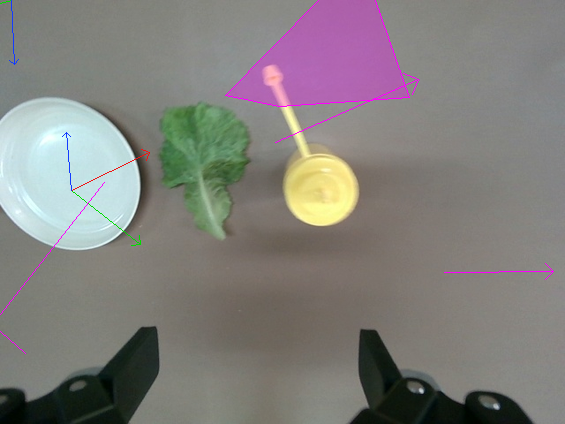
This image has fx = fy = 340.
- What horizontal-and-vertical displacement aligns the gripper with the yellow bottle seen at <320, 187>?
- 1.6 inches to the right, 2.6 inches up.
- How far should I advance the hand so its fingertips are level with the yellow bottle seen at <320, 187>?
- About 5.1 inches.
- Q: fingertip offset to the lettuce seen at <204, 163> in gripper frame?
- 3.5 inches to the left, 3.6 inches up, 11.3 inches forward.
